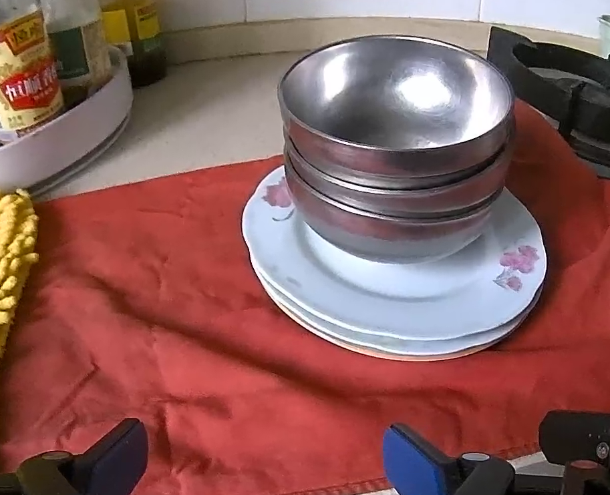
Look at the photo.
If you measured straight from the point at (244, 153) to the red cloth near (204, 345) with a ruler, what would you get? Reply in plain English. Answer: I get 0.209 meters.
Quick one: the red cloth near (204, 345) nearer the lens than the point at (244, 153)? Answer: Yes
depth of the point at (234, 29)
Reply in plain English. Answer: Around 0.590 meters.
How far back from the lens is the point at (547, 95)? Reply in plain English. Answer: Roughly 0.403 meters.
